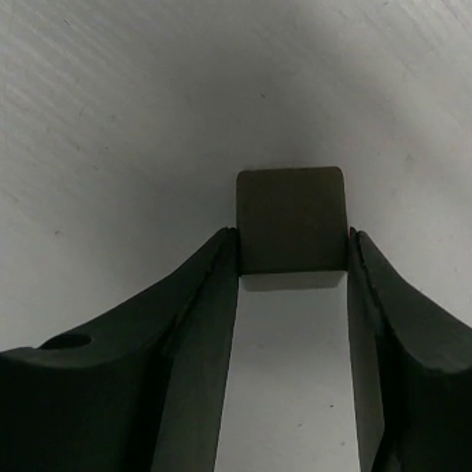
Does the small dark square block at <290, 210> surpass 0.7in in width? (yes/no)
yes

i need the depth for the small dark square block at <290, 210>
~5.6in

